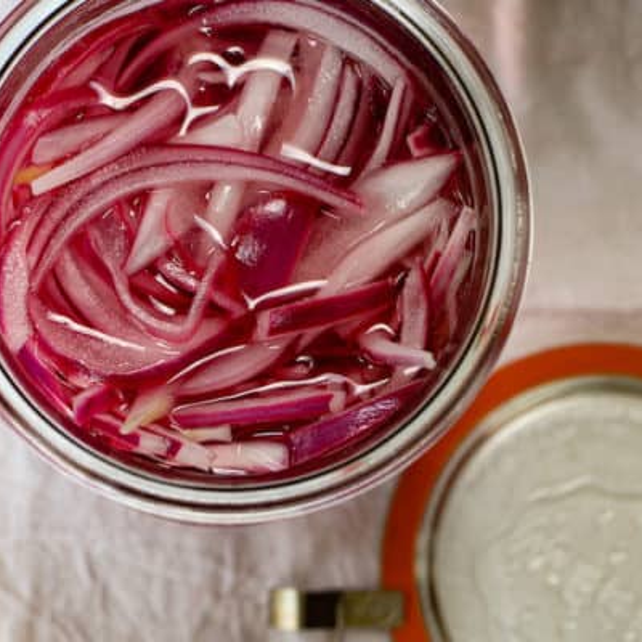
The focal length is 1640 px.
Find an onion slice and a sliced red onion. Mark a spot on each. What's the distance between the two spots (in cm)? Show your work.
Onion slice: pixel (257, 410), depth ≈ 28.0 cm
Sliced red onion: pixel (196, 175), depth ≈ 27.5 cm
Offset across the image ≈ 4.1 cm
Depth offset = 28.0 - 27.5 = 0.5 cm
Total distance = sqrt(offset across the image^2 + depth offset^2) = sqrt(4.1^2 + 0.5^2) = 4.1 cm
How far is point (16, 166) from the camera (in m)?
0.281
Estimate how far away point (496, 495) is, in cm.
34.1
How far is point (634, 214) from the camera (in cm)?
34.6
